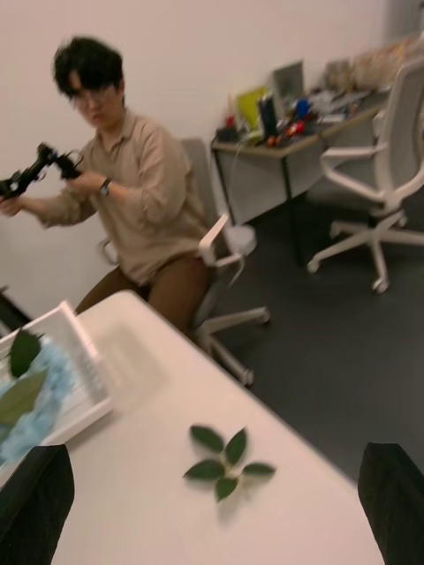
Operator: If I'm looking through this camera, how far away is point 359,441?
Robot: 102.0 cm
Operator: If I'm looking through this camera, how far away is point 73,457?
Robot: 57.6 cm
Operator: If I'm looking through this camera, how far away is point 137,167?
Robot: 100.7 cm
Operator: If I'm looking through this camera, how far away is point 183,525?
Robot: 44.5 cm
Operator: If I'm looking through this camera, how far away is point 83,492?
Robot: 52.2 cm
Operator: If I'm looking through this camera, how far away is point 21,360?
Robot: 66.0 cm
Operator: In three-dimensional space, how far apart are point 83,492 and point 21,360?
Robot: 27.5 cm
